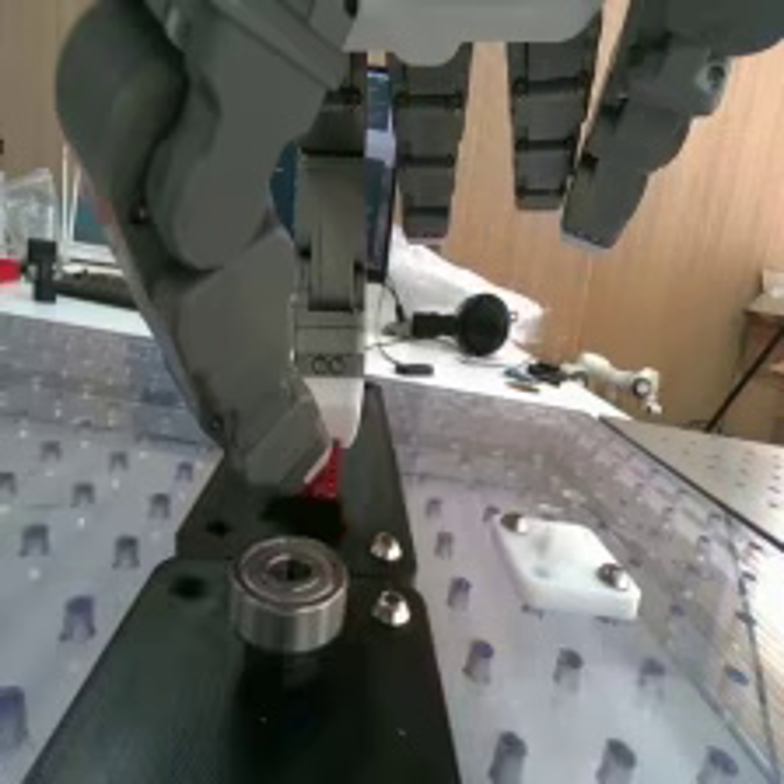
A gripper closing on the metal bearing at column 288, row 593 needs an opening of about 22 millimetres.
